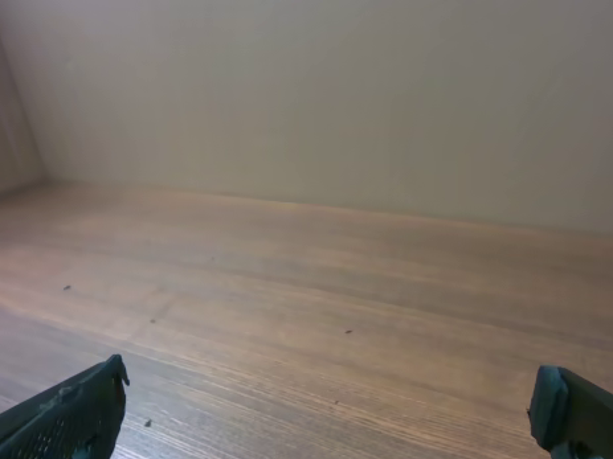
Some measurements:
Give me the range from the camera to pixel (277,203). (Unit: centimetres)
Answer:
73.4 centimetres.
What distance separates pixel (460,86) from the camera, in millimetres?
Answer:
536 millimetres.
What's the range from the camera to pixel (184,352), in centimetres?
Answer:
40.2 centimetres.
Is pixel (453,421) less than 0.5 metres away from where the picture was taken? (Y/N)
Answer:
Y.
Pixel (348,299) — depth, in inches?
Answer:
17.8 inches.
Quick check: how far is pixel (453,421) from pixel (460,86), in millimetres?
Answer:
408 millimetres.
